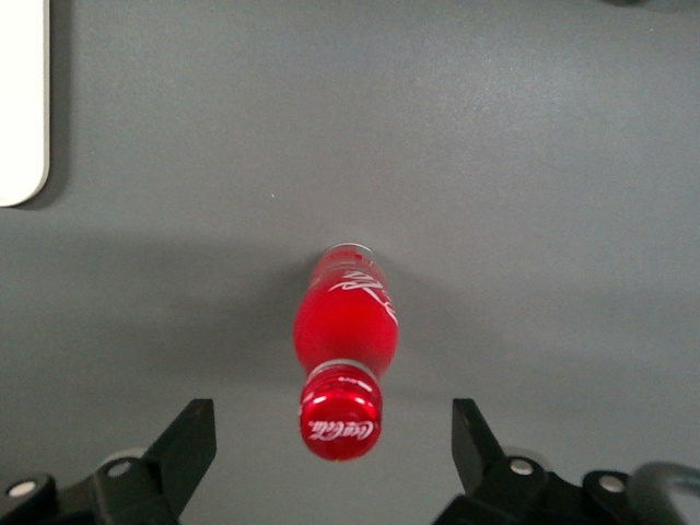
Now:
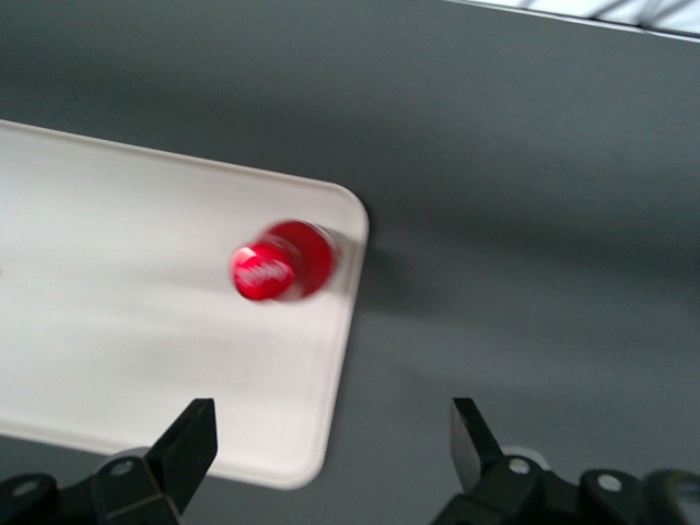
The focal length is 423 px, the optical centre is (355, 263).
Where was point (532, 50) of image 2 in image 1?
out of view
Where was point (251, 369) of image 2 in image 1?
out of view
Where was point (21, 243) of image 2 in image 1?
out of view
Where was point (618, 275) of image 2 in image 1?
out of view
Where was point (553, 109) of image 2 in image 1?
out of view
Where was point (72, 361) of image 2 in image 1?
out of view
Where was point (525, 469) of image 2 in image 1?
on the gripper
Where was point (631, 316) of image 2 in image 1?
out of view
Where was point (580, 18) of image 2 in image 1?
out of view
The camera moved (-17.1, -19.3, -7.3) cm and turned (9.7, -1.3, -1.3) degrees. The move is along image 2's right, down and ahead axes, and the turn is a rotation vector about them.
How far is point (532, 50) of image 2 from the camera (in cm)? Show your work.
Same point in image 1: out of view, so can't triangulate
Estimated depth ~ 35.8 cm
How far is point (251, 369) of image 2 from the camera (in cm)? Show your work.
Same point in image 1: out of view, so can't triangulate
Estimated depth ~ 37.0 cm
